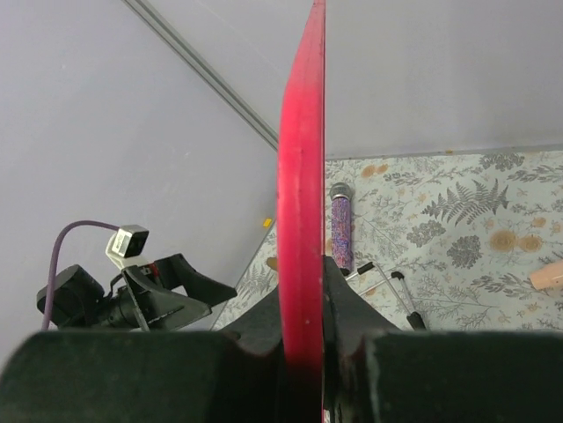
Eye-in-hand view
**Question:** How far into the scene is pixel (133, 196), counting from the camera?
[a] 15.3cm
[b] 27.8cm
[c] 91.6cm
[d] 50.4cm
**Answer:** c

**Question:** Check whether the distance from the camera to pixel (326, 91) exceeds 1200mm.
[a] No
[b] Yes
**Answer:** a

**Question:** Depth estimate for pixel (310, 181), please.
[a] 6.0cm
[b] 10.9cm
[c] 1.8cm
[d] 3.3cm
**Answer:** a

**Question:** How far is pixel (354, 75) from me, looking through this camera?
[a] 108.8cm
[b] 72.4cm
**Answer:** b

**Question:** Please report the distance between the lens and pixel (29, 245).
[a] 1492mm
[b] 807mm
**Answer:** b

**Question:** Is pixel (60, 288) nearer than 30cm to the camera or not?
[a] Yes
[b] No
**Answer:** b

